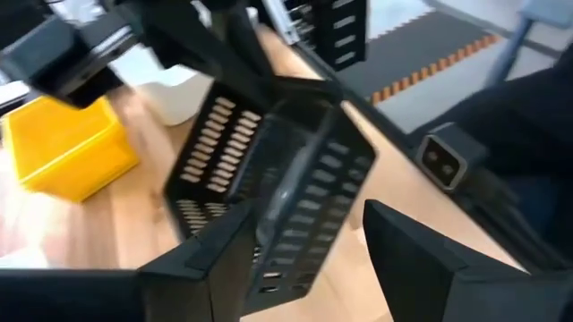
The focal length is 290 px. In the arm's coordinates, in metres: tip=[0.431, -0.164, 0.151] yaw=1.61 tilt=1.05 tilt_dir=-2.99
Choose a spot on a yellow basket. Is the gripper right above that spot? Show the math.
Yellow basket: at (63, 131)
Spot straight below the gripper: (341, 312)
Gap right in the picture: about -0.342 m
Gap up in the picture: about 0.224 m
Picture right, in the arm's axes = (cos(yaw), sin(yaw)) = (cos(1.61), sin(1.61)) = (-0.039, 0.999)
Picture up, in the arm's axes = (-sin(yaw), cos(yaw)) = (-0.999, -0.039)
Move = gap right * picture right + gap up * picture up = -0.342 * (-0.039, 0.999) + 0.224 * (-0.999, -0.039) = (-0.210, -0.350) m
Goal = tip + move = (0.431, -0.164) + (-0.210, -0.350) = (0.221, -0.514) m
Distance to move = sqrt((-0.210)^2 + (-0.350)^2) = 0.408 m
Lined up (within 0.02 m)? 0.408 >= 0.02, so no
